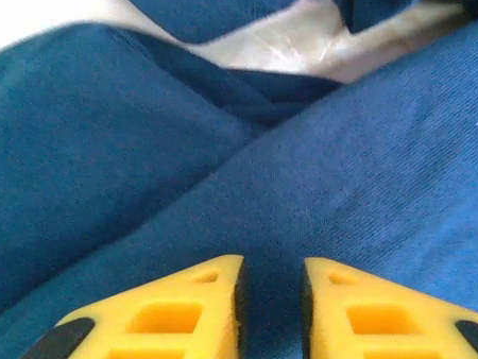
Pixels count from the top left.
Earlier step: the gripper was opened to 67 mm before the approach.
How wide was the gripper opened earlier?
It was opened to 67 mm.
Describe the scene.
A rumpled blue cloth fills most of the view, with folds running diagonally across it. A pale surface shows beyond it at the top, and two yellow gripper fingers reach in from the bottom edge.
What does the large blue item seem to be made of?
Woven or knitted fabric.
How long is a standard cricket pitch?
A standard cricket pitch is 22 yards long, or about 20 metres.
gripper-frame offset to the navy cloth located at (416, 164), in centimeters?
right by 3.6, up by 1.6, forward by 2.2
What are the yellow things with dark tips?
The gripper's fingers.
